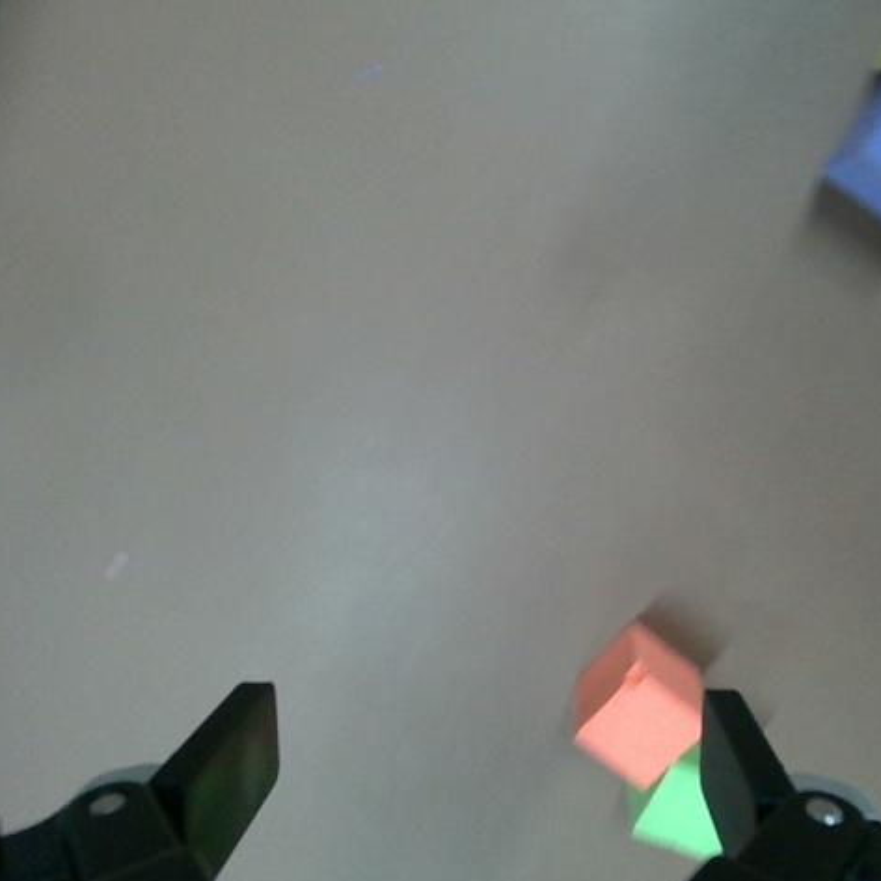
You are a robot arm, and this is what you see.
the green cube seen at column 669, row 814 lateral offset from jaws: 9.5 centimetres right.
the pink cube seen at column 639, row 697 left/right of gripper: Right.
forward distance from the gripper tips along the tool axis to the green cube seen at column 669, row 814: 28.1 centimetres.
